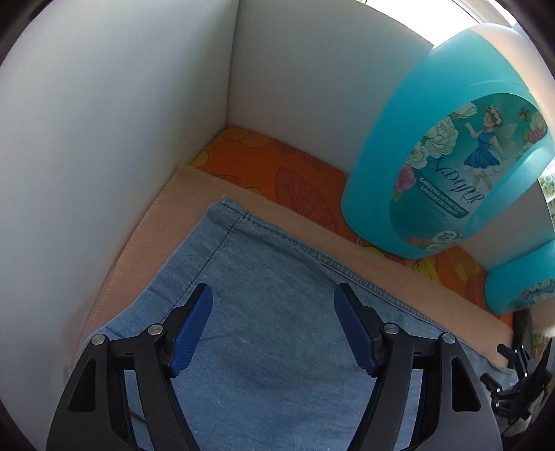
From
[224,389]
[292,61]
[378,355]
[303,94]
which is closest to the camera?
[378,355]

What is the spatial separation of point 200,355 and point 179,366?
6.6cm

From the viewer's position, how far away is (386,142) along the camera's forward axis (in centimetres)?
11.7

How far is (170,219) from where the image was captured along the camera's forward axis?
165mm

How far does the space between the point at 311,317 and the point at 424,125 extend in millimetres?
149

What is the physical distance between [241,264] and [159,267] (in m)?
0.07

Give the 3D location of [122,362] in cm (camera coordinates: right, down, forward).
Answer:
(-6.5, 5.6, 6.0)

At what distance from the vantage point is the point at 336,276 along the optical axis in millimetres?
168

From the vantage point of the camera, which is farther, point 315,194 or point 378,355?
point 315,194

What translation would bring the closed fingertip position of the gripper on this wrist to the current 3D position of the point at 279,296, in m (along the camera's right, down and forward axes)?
(0.003, 0.013, 0.020)

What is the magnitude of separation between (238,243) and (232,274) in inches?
0.98

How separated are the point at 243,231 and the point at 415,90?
0.510 ft

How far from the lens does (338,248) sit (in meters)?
0.18

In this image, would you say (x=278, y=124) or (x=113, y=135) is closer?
(x=113, y=135)

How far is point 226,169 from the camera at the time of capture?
0.21 metres

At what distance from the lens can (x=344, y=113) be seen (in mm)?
170

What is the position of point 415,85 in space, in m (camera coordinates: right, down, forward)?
(0.080, -0.083, 0.081)

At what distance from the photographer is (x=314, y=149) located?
22.8cm

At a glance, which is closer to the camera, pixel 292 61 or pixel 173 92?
pixel 173 92

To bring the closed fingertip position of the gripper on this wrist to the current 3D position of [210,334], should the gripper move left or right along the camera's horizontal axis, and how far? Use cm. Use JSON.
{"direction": "left", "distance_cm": 4.4}

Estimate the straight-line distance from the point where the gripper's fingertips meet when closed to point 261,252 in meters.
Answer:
0.04

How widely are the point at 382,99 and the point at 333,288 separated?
0.17m

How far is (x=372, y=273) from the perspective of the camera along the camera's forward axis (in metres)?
0.18

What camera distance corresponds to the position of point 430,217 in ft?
0.43

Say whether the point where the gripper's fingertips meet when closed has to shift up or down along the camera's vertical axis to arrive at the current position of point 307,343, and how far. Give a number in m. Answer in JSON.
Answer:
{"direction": "down", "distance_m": 0.047}

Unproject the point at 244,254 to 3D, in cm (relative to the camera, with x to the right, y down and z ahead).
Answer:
(-2.3, 1.7, 15.8)

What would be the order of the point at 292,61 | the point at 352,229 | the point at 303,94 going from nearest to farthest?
the point at 292,61, the point at 303,94, the point at 352,229
